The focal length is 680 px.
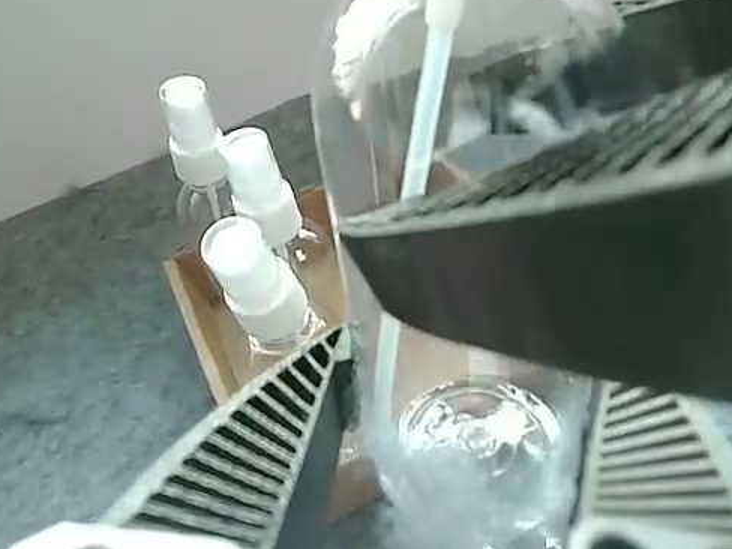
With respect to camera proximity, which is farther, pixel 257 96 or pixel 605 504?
pixel 257 96

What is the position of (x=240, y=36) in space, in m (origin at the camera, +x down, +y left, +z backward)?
(-0.167, 0.088, -0.472)

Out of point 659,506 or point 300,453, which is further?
point 300,453

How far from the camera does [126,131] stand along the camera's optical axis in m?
0.48

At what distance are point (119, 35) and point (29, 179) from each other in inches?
4.83

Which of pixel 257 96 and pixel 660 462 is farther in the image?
pixel 257 96

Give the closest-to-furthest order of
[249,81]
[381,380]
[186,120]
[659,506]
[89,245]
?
[659,506]
[381,380]
[186,120]
[89,245]
[249,81]

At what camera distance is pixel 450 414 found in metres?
0.12

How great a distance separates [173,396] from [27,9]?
247mm

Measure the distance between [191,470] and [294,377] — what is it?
0.092ft

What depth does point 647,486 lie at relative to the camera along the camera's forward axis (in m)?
0.09

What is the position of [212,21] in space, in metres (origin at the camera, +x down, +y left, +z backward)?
(-0.171, 0.104, -0.455)

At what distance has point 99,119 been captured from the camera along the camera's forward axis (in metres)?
0.47

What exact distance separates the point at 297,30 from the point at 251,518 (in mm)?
455

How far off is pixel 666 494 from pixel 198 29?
0.45m

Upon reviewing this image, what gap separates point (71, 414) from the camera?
0.37 m

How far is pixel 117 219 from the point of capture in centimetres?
46.2

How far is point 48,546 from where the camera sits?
79 mm

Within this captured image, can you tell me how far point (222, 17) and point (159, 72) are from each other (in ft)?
0.19

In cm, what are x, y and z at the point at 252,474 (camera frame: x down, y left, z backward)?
(2.8, 1.6, -9.7)

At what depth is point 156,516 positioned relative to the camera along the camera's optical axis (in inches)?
3.44

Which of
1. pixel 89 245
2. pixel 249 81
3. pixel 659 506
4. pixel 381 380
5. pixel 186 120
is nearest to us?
pixel 659 506

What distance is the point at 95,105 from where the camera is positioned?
46.1 centimetres
